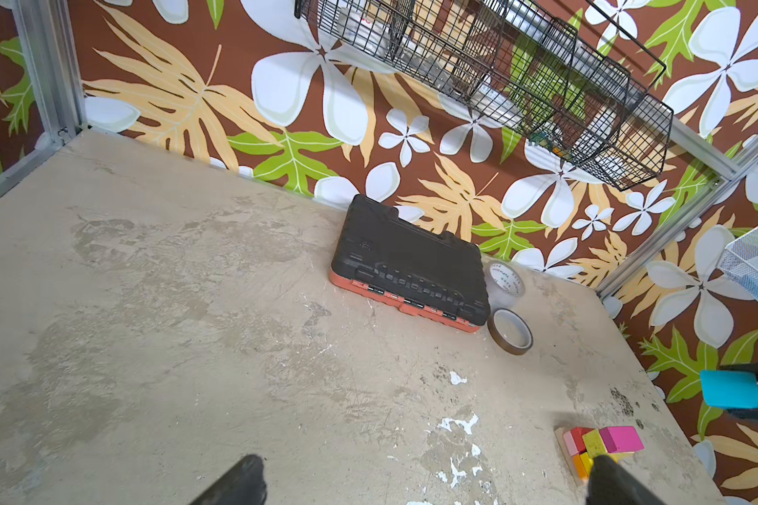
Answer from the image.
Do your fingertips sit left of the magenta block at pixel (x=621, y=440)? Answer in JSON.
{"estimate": true}
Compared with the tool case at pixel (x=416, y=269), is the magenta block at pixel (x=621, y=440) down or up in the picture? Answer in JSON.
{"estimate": "down"}
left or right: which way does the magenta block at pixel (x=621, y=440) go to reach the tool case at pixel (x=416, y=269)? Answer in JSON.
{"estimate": "left"}
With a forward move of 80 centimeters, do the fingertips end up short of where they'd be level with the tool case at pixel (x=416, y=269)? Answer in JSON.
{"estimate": false}
